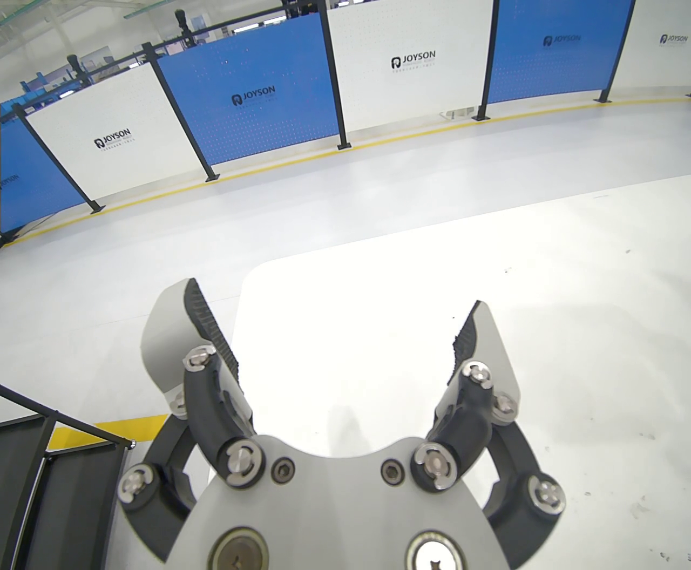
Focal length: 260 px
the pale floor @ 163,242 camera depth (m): 2.04
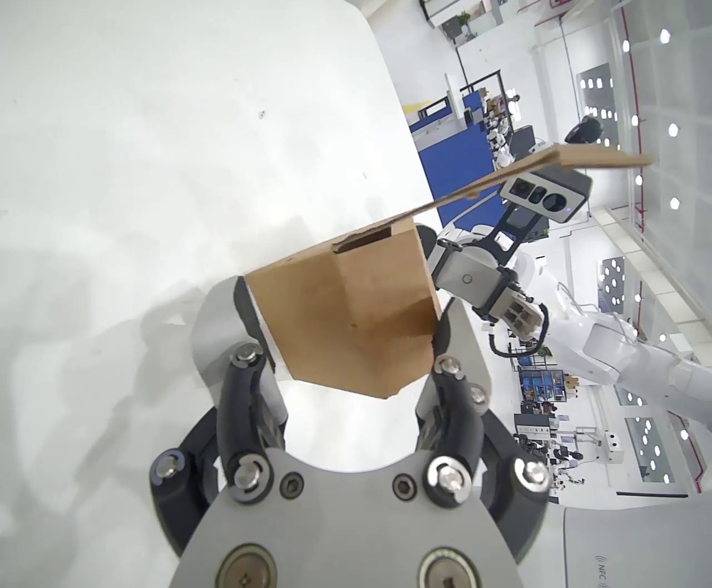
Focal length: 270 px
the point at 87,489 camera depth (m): 0.09
